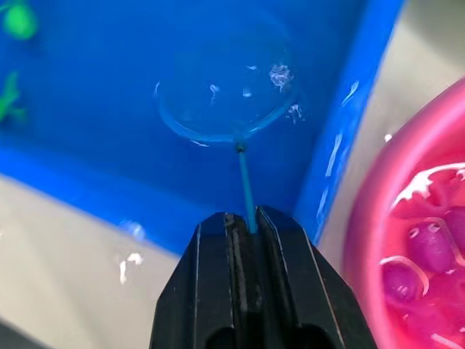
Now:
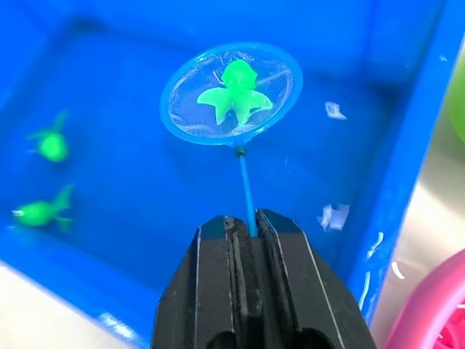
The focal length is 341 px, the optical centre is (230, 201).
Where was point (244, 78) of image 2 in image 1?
out of view
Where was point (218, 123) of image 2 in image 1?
moved
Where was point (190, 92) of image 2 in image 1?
out of view
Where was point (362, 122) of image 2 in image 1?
out of view
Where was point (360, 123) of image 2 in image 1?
out of view
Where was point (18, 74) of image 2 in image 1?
out of view
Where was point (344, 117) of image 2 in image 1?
out of view
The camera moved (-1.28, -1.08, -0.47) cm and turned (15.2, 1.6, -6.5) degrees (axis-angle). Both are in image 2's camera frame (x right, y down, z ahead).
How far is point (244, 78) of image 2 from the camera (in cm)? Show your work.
Same point in image 1: out of view, so can't triangulate
Depth ≈ 17.4 cm
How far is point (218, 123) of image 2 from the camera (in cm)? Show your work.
Same point in image 1: it moved, so can't triangulate
Depth ≈ 17.5 cm
